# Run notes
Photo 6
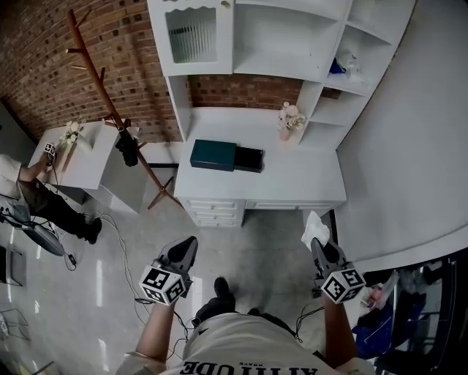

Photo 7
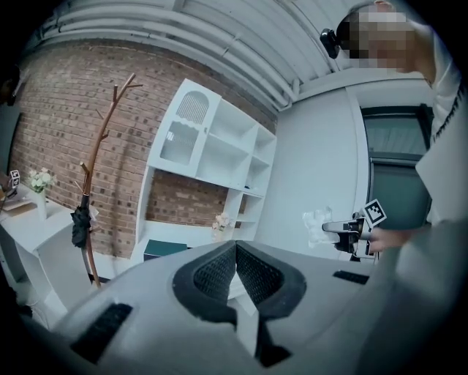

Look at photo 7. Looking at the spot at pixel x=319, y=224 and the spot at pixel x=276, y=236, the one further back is the spot at pixel x=276, y=236.
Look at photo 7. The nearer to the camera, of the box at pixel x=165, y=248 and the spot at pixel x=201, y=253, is the spot at pixel x=201, y=253.
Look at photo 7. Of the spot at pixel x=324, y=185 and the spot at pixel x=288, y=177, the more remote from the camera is the spot at pixel x=288, y=177.
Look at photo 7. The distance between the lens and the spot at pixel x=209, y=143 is 87 cm.
